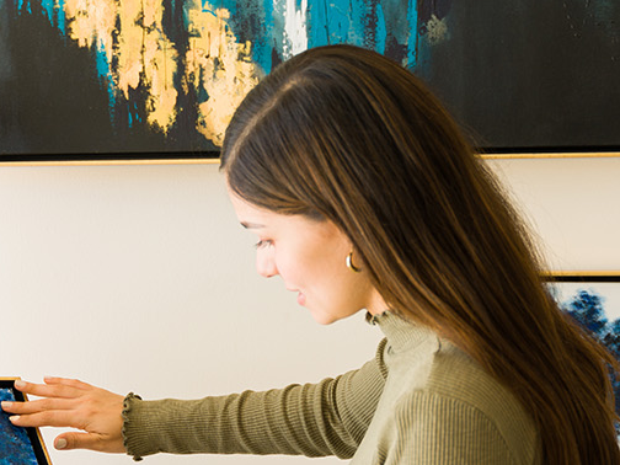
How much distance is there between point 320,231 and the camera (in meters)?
1.17

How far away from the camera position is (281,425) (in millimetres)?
1575

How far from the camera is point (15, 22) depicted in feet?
6.27

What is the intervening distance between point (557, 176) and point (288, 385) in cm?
56

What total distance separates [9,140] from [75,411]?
1.89 feet

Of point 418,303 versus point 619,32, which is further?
point 619,32

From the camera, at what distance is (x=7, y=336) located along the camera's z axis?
76.9 inches

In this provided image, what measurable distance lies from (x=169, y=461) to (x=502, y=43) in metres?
0.88

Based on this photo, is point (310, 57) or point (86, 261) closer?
point (310, 57)

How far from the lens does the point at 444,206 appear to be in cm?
114

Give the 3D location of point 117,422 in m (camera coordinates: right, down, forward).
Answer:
(-0.27, 0.27, 1.58)

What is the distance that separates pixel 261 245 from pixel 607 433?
409mm

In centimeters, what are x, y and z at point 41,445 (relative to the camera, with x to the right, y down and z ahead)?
(-35, 28, 145)

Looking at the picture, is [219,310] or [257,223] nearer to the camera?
[257,223]

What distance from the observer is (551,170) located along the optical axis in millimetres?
1900

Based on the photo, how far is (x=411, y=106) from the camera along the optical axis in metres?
1.16

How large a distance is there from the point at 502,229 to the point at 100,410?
0.67m

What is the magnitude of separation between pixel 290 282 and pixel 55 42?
2.90 ft

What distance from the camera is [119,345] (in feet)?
6.35

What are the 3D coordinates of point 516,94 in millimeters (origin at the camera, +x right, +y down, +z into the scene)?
(325, -216, 1871)

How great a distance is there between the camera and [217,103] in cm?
190
